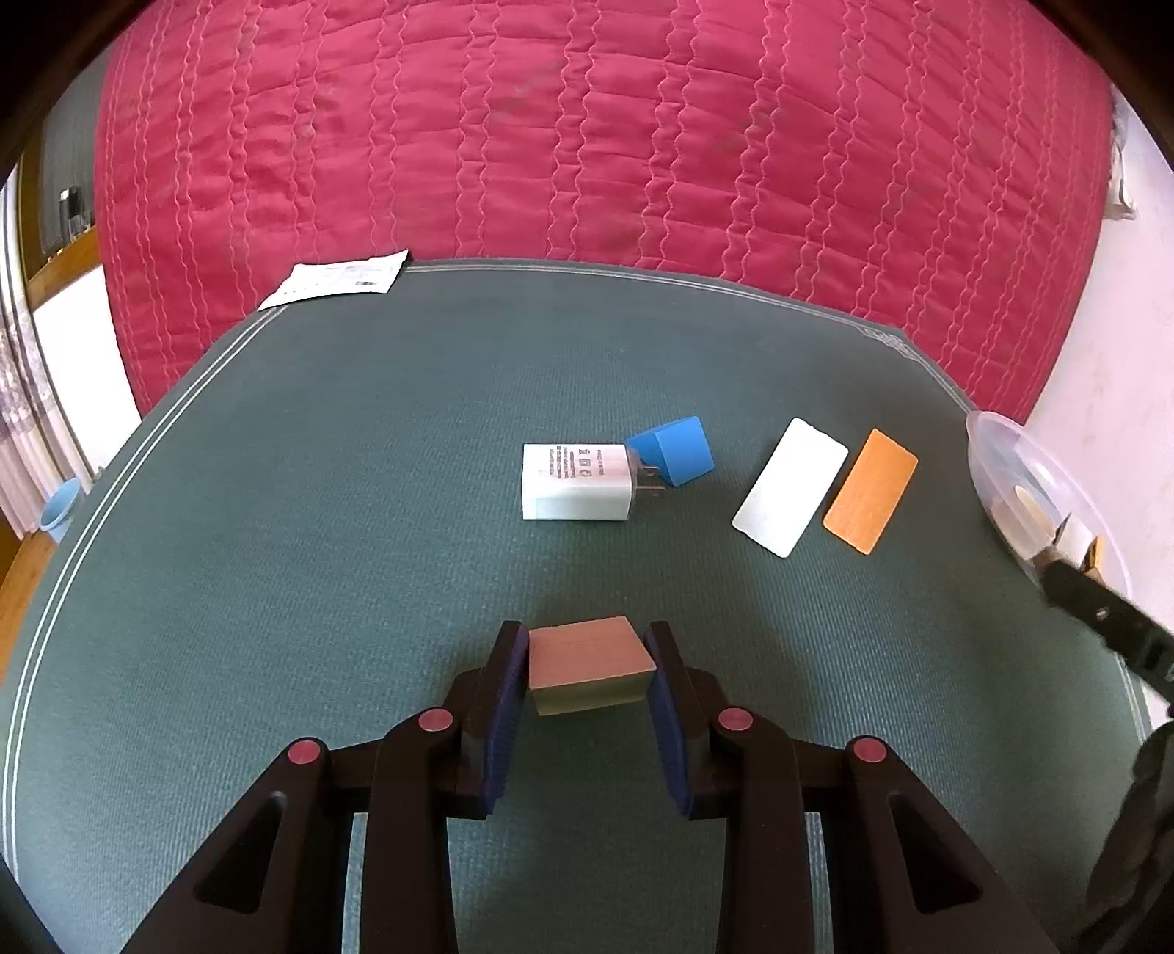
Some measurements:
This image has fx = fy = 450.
In terms of distance to the camera, between the white wedge located at x=791, y=486 and the small wooden block located at x=591, y=664 the larger belongs to the white wedge.
Seen from the camera, of the orange wedge located at x=871, y=489 and the green table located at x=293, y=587 the further one is the orange wedge.
The physical width of the small wooden block located at x=591, y=664 comes out to 29 millimetres.
Measured point to point, the orange wedge located at x=871, y=489 and the white charger located at x=577, y=481 are 144 millimetres apart.
Out of the blue block located at x=678, y=448 and the white charger, closest to the camera is the white charger.
The 3D distance between the small wooden block located at x=591, y=664 and the blue block located at x=678, y=448 comes to 130 millimetres.
